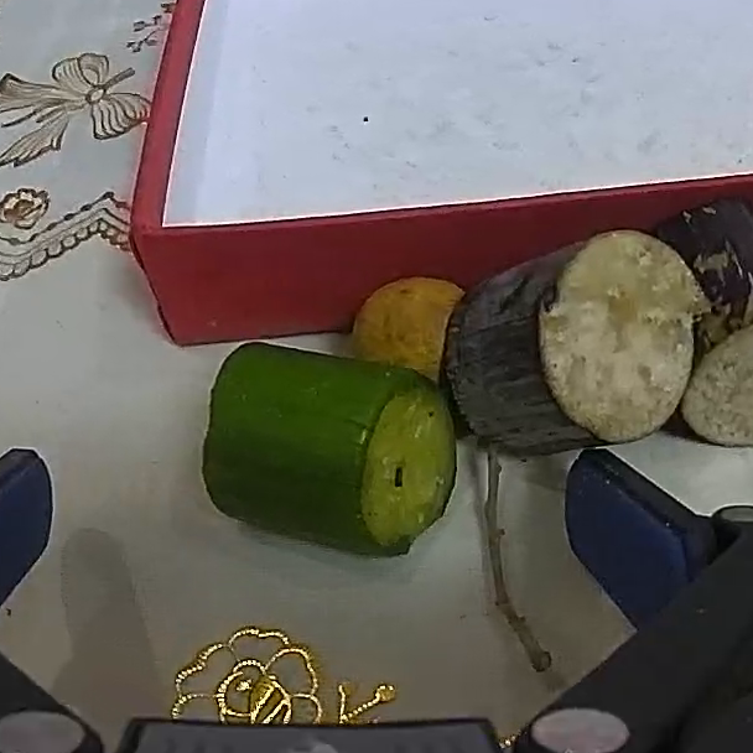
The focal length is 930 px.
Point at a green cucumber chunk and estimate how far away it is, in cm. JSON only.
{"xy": [332, 451], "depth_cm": 14.4}
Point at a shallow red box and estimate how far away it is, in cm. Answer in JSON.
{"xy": [649, 57], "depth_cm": 26.0}
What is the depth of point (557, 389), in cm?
14.3
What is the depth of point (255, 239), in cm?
18.2
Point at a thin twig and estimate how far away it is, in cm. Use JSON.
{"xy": [500, 596], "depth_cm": 14.6}
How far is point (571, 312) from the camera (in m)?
0.144
